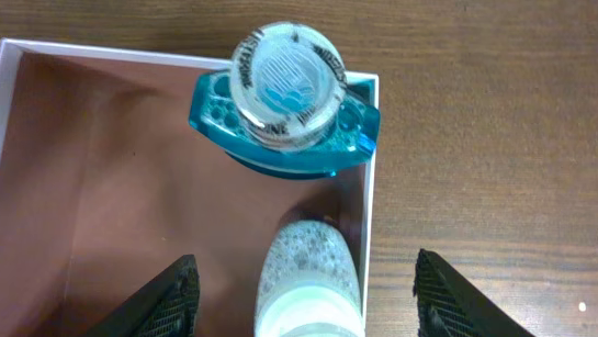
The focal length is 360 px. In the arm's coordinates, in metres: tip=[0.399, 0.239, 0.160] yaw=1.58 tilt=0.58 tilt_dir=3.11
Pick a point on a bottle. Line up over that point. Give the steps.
Bottle: at (279, 110)
Spot straight below the gripper: (289, 242)
Gap right in the image ≈ -0.005 m
Gap up in the image ≈ 0.042 m
Image right, in the arm's axes = (cos(yaw), sin(yaw)) = (cos(1.58), sin(1.58)) = (-0.009, 1.000)
Image up, in the arm's axes = (-sin(yaw), cos(yaw)) = (-1.000, -0.009)
Move = gap right × image right + gap up × image up = -0.005 × (-0.009, 1.000) + 0.042 × (-1.000, -0.009) = (-0.042, -0.005) m
New position = tip + move = (0.399, 0.239) + (-0.042, -0.005) = (0.357, 0.234) m
Distance to move = √((-0.042)² + (-0.005)²) = 0.042 m
Lined up to begin with (within 0.02 m)? 0.042 ≥ 0.02, so no
